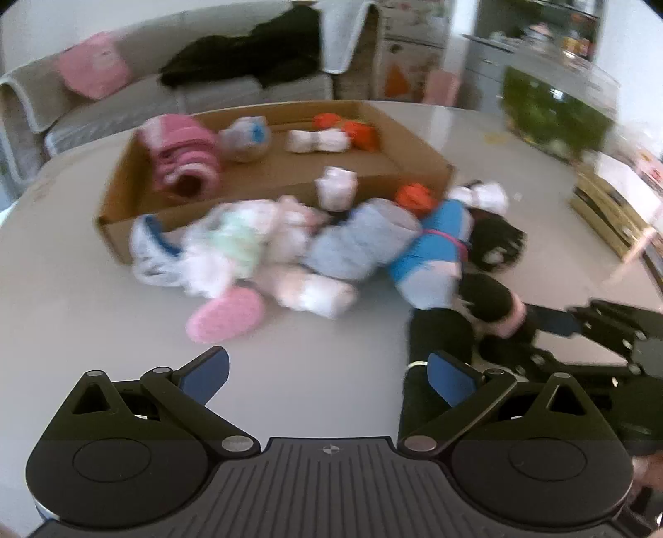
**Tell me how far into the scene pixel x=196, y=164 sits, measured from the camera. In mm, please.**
Around 242 millimeters

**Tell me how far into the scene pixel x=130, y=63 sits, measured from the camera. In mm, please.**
Around 994 millimeters

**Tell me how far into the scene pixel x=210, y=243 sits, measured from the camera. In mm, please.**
Around 173 millimeters

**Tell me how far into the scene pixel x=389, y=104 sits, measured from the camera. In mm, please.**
Around 557 millimeters

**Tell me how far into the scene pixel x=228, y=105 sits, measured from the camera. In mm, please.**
Around 951 millimeters

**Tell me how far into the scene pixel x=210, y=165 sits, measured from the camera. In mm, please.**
Around 256 millimeters

